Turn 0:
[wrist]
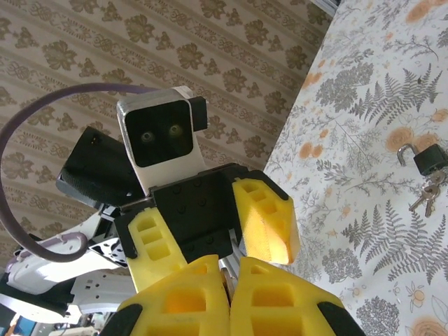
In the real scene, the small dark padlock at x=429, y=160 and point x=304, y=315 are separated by 14.2 inches, point to point.
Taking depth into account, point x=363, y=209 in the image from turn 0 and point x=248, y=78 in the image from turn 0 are 19.5 inches apart.
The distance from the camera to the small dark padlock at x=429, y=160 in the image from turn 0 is 13.0 inches.
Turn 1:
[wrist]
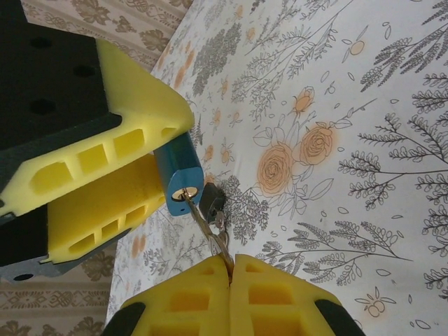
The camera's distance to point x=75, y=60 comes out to 3.1 inches.
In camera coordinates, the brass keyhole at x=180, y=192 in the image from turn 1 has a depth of 4.2 inches.
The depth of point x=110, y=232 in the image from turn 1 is 4.7 inches.
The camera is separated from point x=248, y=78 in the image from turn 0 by 30.1 inches.
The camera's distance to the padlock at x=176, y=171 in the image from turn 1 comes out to 3.7 inches.
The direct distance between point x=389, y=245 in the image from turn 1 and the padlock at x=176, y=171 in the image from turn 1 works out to 4.2 inches.
